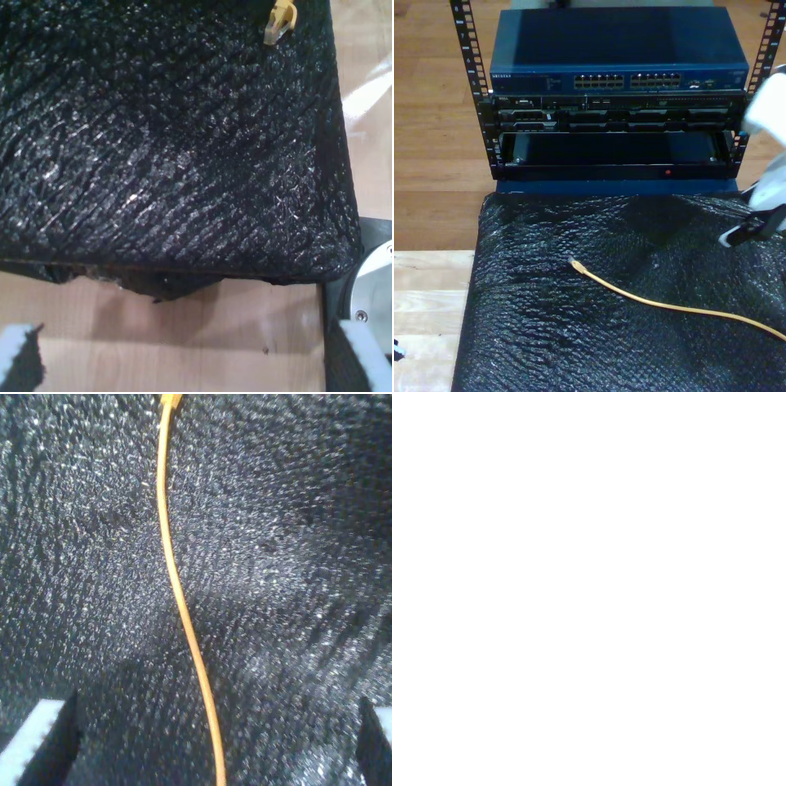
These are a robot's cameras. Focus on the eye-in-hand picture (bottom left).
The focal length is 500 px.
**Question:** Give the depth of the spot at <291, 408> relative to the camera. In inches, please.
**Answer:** That's 14.3 in.

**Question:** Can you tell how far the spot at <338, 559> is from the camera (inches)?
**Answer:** The spot at <338, 559> sits about 13.6 in away.

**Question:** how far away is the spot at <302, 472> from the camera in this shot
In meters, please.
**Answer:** About 0.358 m from the camera.

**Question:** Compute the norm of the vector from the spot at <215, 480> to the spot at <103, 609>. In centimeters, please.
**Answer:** ~12.3 cm

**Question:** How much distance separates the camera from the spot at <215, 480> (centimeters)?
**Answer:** I'd say 36.3 cm.

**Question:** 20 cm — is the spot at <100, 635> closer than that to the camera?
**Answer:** No.

